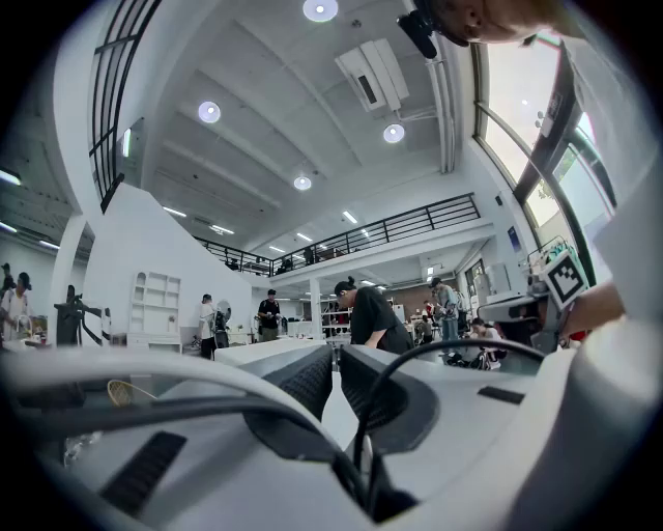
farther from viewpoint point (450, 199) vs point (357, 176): Point (357, 176)
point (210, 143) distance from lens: 323 cm
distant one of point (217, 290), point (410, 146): Point (410, 146)
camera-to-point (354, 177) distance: 511 cm
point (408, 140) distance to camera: 389 cm
